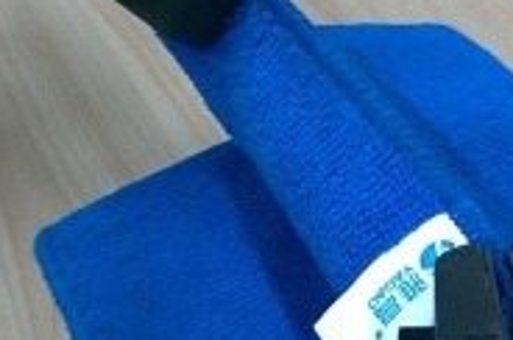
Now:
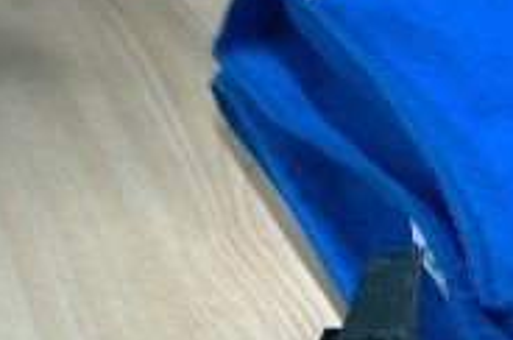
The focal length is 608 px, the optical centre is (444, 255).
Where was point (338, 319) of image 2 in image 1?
out of view
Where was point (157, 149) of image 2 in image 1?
out of view
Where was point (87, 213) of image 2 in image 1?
out of view
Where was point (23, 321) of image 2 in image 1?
out of view
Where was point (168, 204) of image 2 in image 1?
out of view
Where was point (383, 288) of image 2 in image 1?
on the gripper
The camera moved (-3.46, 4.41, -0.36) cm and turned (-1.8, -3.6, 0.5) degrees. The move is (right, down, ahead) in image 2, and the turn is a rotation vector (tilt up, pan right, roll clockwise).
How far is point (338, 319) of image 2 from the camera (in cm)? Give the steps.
Match in image 1: out of view, so can't triangulate
Estimated depth ≈ 15.5 cm
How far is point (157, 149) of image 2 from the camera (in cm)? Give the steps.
Match in image 1: out of view, so can't triangulate
Estimated depth ≈ 19.5 cm
